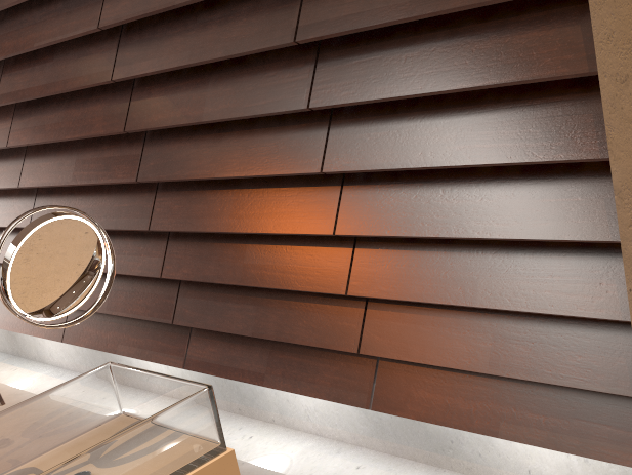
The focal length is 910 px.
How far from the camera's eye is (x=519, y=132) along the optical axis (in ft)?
7.20

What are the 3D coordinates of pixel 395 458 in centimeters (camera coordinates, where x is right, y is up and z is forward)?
(27, -74, 306)

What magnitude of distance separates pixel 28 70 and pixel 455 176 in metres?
2.18

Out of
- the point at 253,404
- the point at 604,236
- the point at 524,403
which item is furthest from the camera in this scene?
the point at 253,404

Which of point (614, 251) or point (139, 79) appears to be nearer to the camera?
point (614, 251)

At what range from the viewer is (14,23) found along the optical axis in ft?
12.4

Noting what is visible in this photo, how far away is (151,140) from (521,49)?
1639 millimetres

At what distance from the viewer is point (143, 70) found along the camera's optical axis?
313cm

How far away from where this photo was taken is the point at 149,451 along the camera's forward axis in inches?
58.1

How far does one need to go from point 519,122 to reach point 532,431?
2.68 ft

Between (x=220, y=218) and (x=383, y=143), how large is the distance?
0.81 metres

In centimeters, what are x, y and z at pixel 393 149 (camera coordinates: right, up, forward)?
(21, 24, 247)

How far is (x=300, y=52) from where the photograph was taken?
269 centimetres

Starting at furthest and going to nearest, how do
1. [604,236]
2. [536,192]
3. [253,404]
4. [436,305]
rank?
[253,404]
[436,305]
[536,192]
[604,236]

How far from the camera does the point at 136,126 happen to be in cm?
326

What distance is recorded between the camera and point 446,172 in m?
2.45

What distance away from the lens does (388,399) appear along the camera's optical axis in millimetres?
2778

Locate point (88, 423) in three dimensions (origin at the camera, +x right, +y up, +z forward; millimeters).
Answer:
(-449, -366, 1767)

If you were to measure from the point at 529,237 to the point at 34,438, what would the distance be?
123 cm

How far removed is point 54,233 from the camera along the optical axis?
51.6 inches

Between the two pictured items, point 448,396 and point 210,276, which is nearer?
point 448,396

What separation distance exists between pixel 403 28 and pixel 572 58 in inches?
21.0

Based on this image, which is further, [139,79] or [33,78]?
[33,78]
